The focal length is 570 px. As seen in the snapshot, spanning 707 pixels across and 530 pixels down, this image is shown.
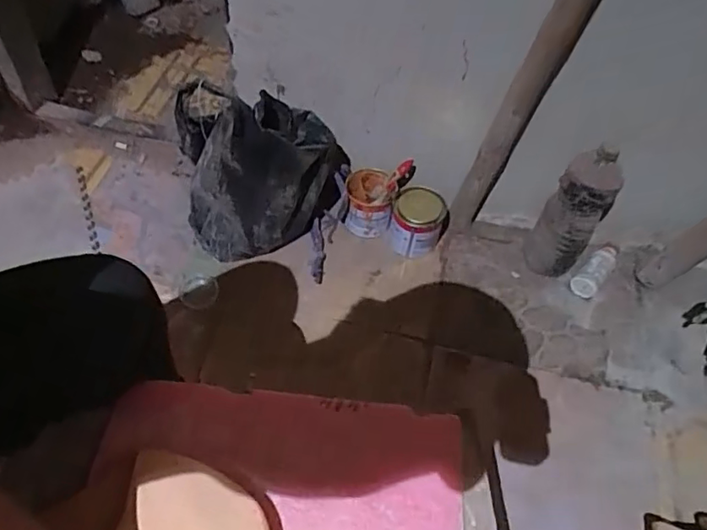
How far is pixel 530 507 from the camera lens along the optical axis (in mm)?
919

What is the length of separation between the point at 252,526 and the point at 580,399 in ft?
2.485

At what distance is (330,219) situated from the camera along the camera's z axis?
48.88 inches

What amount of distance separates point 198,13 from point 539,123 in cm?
113.7

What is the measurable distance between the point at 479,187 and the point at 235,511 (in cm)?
91.8

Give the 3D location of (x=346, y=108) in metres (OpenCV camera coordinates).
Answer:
(-0.015, -0.308, 1.112)

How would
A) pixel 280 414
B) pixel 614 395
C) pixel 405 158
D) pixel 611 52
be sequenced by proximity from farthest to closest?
pixel 405 158, pixel 614 395, pixel 611 52, pixel 280 414

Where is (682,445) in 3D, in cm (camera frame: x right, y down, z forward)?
(56.4, 30.9, 100.3)

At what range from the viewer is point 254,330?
1.080m

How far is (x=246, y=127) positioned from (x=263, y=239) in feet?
0.849

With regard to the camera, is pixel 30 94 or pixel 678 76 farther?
pixel 30 94

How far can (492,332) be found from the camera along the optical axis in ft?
3.551

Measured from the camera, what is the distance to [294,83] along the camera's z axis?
1115 millimetres

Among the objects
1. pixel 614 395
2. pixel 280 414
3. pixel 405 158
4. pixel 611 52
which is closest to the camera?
pixel 280 414

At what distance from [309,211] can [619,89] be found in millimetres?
588

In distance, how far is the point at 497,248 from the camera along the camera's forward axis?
1227 millimetres

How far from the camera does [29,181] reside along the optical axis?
3.959 ft

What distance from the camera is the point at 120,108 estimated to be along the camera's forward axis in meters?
1.398

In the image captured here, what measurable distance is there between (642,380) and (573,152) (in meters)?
0.445

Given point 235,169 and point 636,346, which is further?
point 636,346

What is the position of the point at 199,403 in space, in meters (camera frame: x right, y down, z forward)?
(-0.148, 0.133, 0.537)

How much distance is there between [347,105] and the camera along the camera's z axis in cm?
109.9

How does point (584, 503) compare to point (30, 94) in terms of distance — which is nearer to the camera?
point (584, 503)
